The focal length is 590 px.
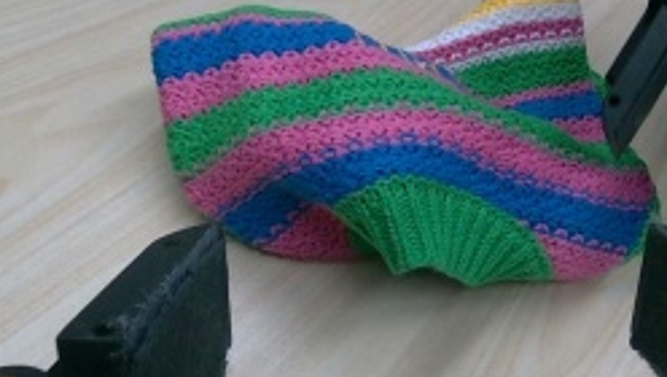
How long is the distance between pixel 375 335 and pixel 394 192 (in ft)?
0.148

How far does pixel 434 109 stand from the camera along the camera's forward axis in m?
0.161

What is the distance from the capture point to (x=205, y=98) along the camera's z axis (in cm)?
18.6

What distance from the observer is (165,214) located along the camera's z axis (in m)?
0.190

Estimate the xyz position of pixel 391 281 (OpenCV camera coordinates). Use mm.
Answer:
(19, 30, 183)

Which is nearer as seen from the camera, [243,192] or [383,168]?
[383,168]

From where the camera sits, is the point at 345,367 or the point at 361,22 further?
the point at 361,22

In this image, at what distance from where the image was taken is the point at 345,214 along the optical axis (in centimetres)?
15.7

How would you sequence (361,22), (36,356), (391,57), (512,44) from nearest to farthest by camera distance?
1. (36,356)
2. (391,57)
3. (512,44)
4. (361,22)

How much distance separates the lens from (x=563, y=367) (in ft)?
0.552

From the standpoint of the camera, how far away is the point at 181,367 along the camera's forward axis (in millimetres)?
81

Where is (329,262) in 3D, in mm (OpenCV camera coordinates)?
(-1, 24, 185)

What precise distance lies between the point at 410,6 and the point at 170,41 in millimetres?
151

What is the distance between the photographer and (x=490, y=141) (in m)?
0.165

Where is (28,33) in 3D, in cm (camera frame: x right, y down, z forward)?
(-12.0, -6.1, 24.4)

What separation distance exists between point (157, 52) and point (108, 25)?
2.96 inches

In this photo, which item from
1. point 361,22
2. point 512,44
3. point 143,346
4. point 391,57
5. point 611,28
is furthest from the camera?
point 611,28

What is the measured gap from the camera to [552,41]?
0.202 m

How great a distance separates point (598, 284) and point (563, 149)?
0.167ft

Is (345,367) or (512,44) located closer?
(345,367)

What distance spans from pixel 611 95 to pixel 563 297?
6.9 centimetres

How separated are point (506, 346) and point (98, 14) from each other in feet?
0.698

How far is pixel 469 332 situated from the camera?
0.569 feet
